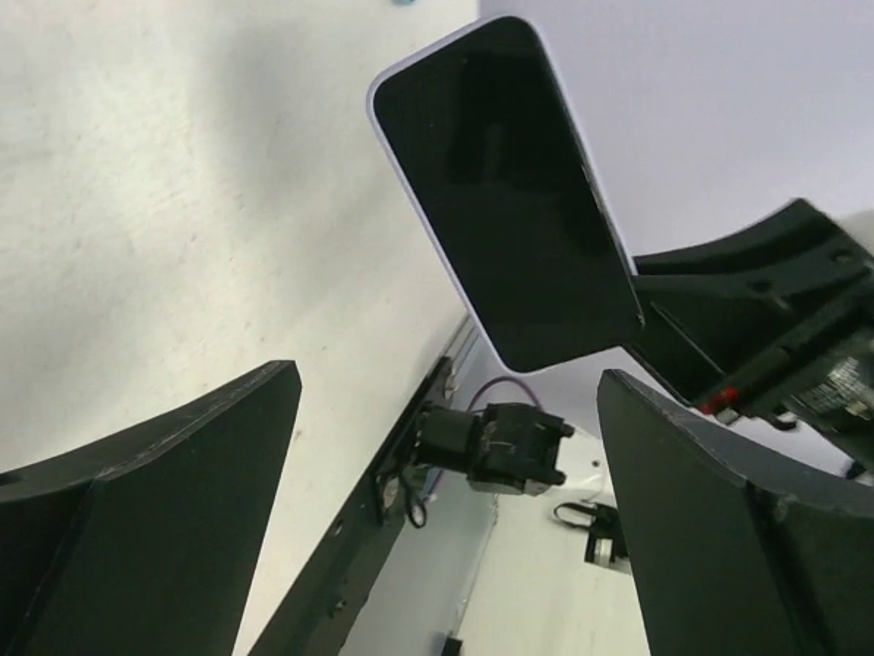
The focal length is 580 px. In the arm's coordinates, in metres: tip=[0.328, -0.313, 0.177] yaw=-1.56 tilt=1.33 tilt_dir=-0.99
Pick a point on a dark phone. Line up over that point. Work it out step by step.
Dark phone: at (473, 120)
Going straight down, the gripper lands at: (2, 314)
Error right in the image: about 0.093 m
Error up in the image: about 0.062 m
Image right, in the arm's axes = (cos(yaw), sin(yaw)) = (cos(-1.56), sin(-1.56)) = (0.011, -1.000)
Image up, in the arm's axes = (-sin(yaw), cos(yaw)) = (1.000, 0.011)
Move = error right * image right + error up * image up = 0.093 * (0.011, -1.000) + 0.062 * (1.000, 0.011) = (0.063, -0.092) m
Target = tip + move = (0.328, -0.313) + (0.063, -0.092) = (0.391, -0.405) m
Distance to move = sqrt(0.063^2 + (-0.092)^2) = 0.112 m
Lined up before the move (within 0.02 m)? 0.112 >= 0.02, so no
